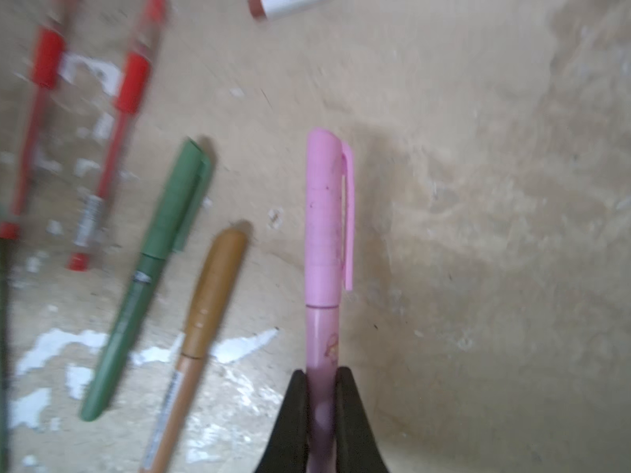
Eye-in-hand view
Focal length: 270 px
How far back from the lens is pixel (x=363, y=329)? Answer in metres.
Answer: 0.127 m
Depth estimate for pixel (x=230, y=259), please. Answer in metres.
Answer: 0.126 m
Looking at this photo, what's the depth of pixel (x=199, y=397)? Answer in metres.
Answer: 0.131 m
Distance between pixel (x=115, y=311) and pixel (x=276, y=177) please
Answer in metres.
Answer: 0.106 m
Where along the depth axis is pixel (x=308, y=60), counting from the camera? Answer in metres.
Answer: 0.144 m
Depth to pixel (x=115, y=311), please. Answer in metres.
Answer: 0.139 m
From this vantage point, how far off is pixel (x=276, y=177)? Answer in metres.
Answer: 0.139 m
